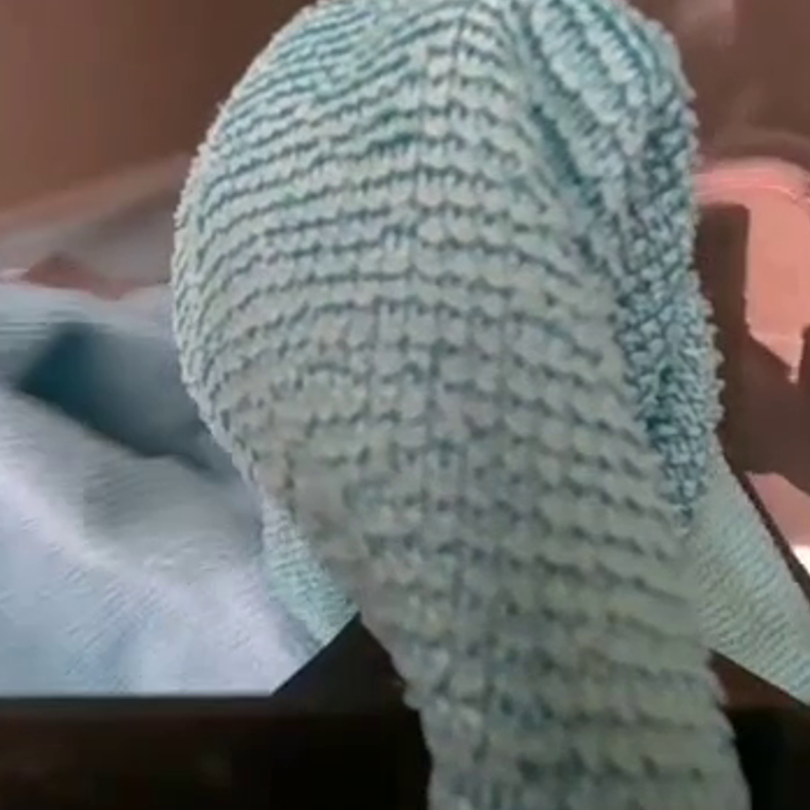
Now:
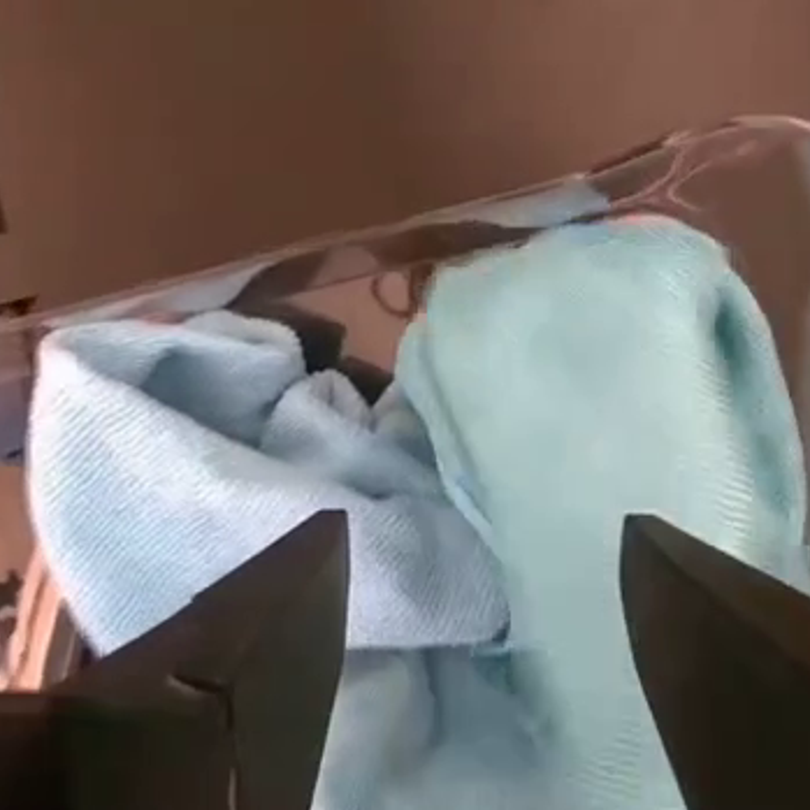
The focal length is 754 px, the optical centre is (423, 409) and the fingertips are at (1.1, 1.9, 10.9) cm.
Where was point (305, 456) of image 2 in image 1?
[238, 483]
